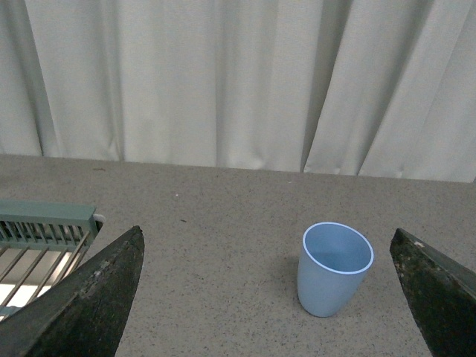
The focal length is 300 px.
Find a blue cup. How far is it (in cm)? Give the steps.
Location: (336, 259)
Edge pixels: (327, 316), (342, 224)
Size in the image = sqrt((342 - 327)^2 + (316 - 224)^2) = 93 px
True size ≈ 11.5 cm
Depth = focal length * true size / size in the image = 300 * 11.5 / 93 = 37.1 cm
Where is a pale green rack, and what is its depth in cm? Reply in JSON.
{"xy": [47, 237], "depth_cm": 50.2}
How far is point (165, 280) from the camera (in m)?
0.41
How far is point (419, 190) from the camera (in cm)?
64.3
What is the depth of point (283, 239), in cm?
49.0
